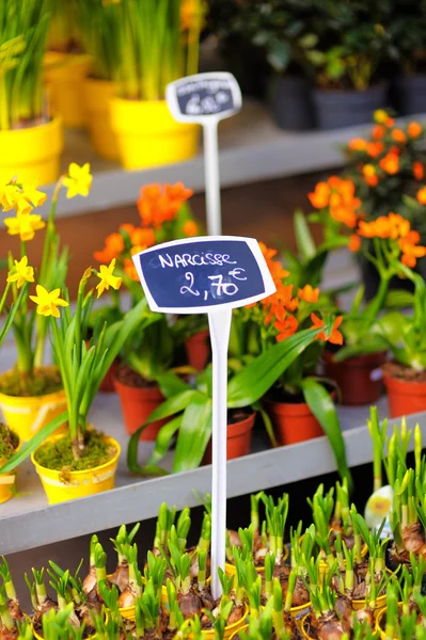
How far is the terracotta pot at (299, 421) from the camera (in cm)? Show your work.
Opposite edges: (269, 402), (323, 434)
Real size ≈ 13.3 cm
Size in the image = √((323 − 269)² + (434 − 402)²) = 63 px
Focal length ≈ 970 px
Distance = focal length × real size / size in the image = 970 × 13.3 / 63 = 204.8 cm
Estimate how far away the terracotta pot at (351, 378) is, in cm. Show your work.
Opposite edges: (323, 360), (385, 360)
Real size ≈ 14.1 cm
Size in the image = 385 − 323 = 62 px
Distance = focal length × real size / size in the image = 970 × 14.1 / 62 = 220.6 cm
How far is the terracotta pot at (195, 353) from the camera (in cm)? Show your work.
Opposite edges: (196, 333), (198, 370)
Real size ≈ 9.1 cm
Size in the image = √((198 − 196)² + (370 − 333)²) = 37 px
Distance = focal length × real size / size in the image = 970 × 9.1 / 37 = 238.6 cm
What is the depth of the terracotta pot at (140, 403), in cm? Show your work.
Opposite edges: (115, 374), (153, 440)
Real size ≈ 16.6 cm
Size in the image = √((153 − 115)² + (440 − 374)²) = 76 px
Distance = focal length × real size / size in the image = 970 × 16.6 / 76 = 211.9 cm
